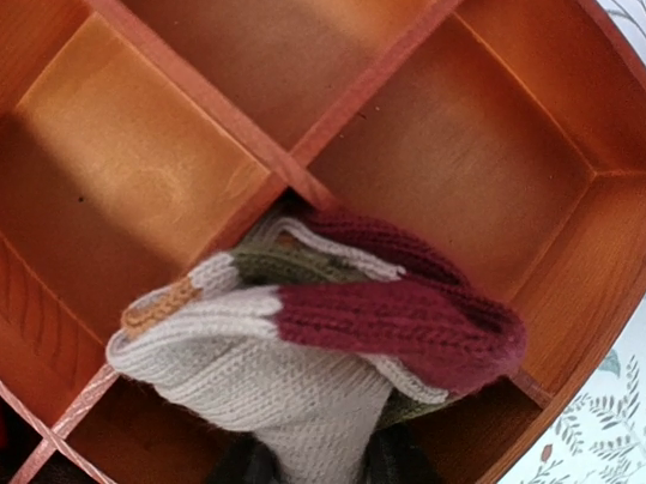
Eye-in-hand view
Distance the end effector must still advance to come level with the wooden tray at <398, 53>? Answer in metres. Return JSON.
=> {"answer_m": 0.018}
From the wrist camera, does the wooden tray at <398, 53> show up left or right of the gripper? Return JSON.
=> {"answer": "right"}
